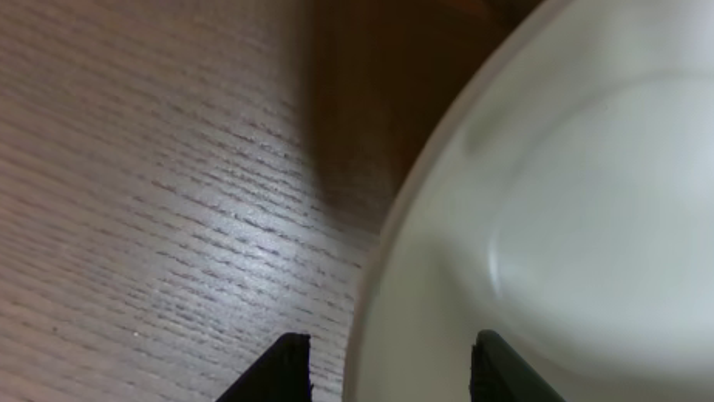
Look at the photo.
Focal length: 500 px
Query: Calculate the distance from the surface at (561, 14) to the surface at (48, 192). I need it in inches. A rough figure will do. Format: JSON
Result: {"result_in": 5}
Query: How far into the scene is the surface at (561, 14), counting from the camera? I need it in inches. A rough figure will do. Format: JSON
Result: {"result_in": 4}
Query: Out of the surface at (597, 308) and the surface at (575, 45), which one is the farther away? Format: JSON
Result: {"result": "surface at (597, 308)"}
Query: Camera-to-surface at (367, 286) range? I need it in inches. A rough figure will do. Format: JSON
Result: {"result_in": 6}
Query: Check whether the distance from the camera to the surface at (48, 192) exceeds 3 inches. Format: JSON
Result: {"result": true}
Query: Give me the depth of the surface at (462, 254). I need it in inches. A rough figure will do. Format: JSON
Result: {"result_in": 5}
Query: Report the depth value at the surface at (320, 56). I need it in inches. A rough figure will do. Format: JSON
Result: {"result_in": 5}
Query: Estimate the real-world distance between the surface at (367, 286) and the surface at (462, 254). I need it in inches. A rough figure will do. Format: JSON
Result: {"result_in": 1}
